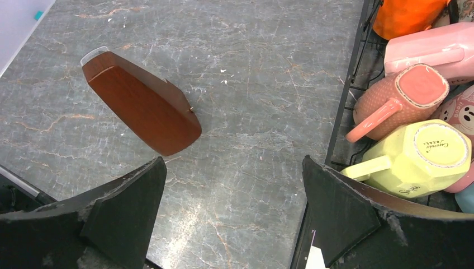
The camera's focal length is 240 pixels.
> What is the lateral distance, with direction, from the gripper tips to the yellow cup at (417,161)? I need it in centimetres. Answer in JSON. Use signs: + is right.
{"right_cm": 18.2}
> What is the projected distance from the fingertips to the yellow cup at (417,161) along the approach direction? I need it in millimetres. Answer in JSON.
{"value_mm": 49}
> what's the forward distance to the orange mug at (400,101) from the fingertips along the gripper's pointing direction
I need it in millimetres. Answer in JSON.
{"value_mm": 119}
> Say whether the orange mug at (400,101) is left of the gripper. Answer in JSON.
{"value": false}
